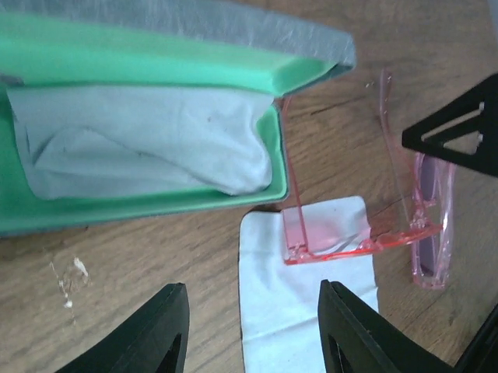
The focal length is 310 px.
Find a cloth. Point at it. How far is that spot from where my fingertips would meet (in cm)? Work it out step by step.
Where the fingertips would meet: at (254, 300), depth ≈ 9.5 cm
Cloth: at (94, 141), depth ≈ 15.2 cm
Ahead = object depth - fingertip depth = 15.2 - 9.5 = 5.7 cm
Right of the fingertips ≈ -8.0 cm
Down from the fingertips ≈ -5.9 cm
Distance = sqrt(ahead^2 + right^2 + down^2) = sqrt(5.7^2 + (-8.0)^2 + (-5.9)^2) = 11.5 cm
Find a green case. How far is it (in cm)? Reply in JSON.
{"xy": [191, 26], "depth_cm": 10.1}
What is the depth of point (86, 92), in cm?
14.7
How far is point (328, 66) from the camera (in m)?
0.153
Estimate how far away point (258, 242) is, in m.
0.207
